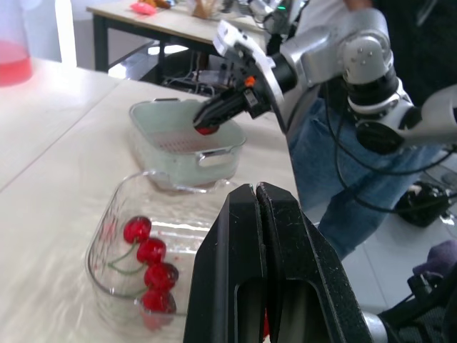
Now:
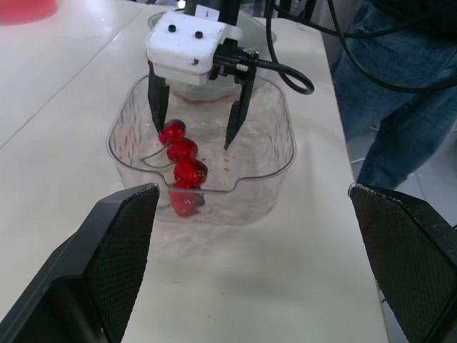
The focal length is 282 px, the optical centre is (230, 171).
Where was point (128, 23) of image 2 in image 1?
[103, 97]
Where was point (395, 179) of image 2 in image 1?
[345, 249]
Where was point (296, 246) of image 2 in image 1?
out of view
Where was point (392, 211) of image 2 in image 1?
on the gripper
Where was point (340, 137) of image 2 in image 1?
hidden
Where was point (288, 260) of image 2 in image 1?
out of view
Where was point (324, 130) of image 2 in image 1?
hidden
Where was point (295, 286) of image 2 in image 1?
out of view
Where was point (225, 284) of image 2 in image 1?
out of view
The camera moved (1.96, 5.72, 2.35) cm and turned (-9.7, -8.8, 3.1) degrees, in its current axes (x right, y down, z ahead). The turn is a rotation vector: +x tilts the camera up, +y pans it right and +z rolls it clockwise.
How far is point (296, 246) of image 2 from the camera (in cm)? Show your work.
In image 1: out of view, so can't triangulate
Estimated depth ≈ 24.6 cm
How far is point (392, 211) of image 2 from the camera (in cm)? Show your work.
In image 1: it moves with the camera, so can't triangulate
Estimated depth ≈ 7.7 cm
